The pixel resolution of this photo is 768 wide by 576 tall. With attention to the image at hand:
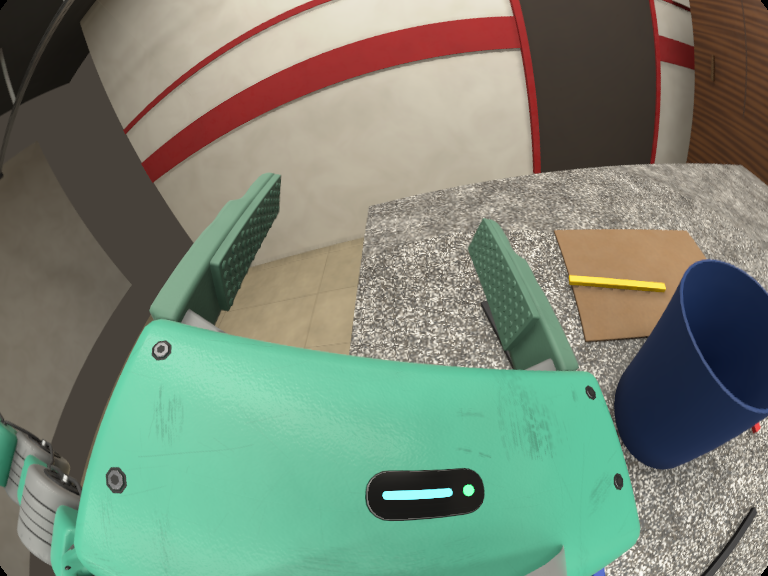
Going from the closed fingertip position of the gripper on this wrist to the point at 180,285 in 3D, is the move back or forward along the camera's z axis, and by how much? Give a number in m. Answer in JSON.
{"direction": "back", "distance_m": 0.077}

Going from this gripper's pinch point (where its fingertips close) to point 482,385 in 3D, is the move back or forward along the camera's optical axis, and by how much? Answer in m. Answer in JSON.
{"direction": "back", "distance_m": 0.090}

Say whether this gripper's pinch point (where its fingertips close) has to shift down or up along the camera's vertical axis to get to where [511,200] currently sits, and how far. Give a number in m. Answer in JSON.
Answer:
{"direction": "up", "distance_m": 0.161}

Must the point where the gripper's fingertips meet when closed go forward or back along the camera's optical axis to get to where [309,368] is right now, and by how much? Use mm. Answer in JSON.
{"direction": "back", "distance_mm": 95}

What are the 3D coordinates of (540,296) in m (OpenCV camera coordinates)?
(0.062, 0.003, 0.102)

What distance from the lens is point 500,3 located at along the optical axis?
0.975 m

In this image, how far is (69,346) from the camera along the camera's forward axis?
2315 mm

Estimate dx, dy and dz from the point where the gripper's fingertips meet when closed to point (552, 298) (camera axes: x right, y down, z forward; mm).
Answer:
(255, 54, 239)

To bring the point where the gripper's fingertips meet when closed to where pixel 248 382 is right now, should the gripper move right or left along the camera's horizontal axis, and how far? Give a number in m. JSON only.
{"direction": "left", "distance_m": 0.021}

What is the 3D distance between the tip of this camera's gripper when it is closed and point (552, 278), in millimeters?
379

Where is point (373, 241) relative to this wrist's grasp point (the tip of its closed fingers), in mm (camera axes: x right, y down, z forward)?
(-22, -63, 476)

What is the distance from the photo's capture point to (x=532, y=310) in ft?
0.312

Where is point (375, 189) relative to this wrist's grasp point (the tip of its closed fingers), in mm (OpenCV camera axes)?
(-60, -665, 1817)

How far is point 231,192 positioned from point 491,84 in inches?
79.70

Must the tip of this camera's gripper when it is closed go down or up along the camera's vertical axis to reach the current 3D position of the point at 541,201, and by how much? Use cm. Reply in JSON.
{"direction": "up", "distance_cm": 15.5}

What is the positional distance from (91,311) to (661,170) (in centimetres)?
601.9

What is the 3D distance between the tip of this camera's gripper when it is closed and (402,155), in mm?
1841

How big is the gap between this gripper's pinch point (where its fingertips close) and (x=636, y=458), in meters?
0.366

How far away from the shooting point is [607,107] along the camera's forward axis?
1.296 metres

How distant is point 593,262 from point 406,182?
5.531 ft
